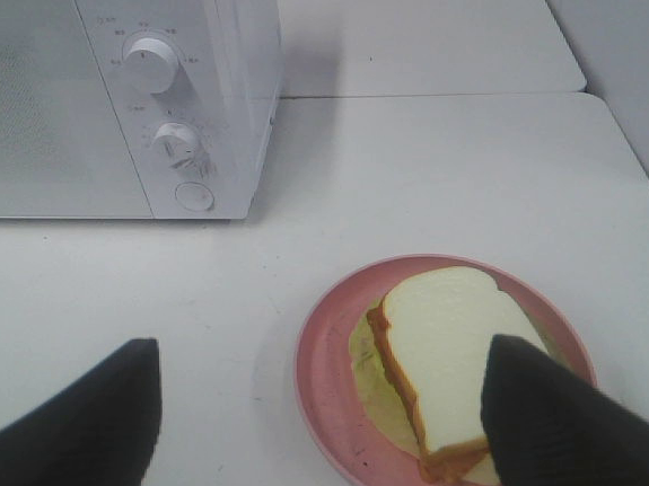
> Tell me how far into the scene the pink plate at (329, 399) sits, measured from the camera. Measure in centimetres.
41.5cm
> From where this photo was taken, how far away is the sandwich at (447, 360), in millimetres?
379mm
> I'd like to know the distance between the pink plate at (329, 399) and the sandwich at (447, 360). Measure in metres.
0.094m
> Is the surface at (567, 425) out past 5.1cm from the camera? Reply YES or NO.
YES
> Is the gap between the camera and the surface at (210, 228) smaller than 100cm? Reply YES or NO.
YES
